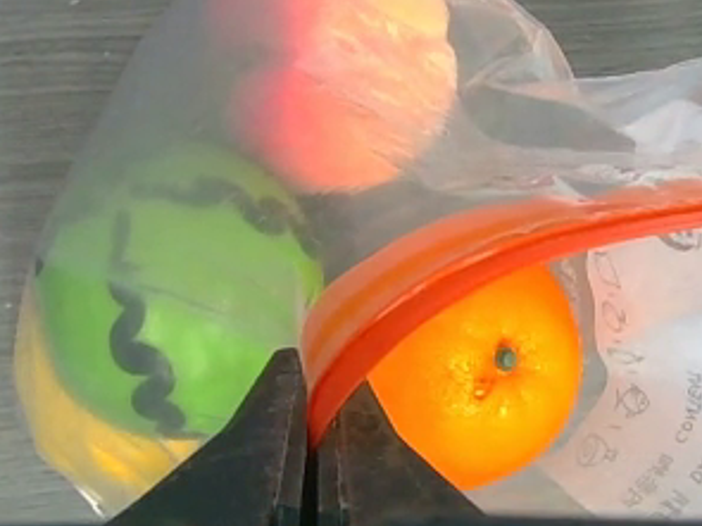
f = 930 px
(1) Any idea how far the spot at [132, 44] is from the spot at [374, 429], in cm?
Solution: 27.7 cm
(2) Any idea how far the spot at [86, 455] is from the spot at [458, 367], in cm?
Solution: 10.8 cm
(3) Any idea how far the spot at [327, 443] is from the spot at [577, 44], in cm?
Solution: 31.7 cm
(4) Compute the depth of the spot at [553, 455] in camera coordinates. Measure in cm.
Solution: 26.2 cm
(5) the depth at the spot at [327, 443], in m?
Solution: 0.105 m
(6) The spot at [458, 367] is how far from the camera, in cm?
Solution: 24.2 cm
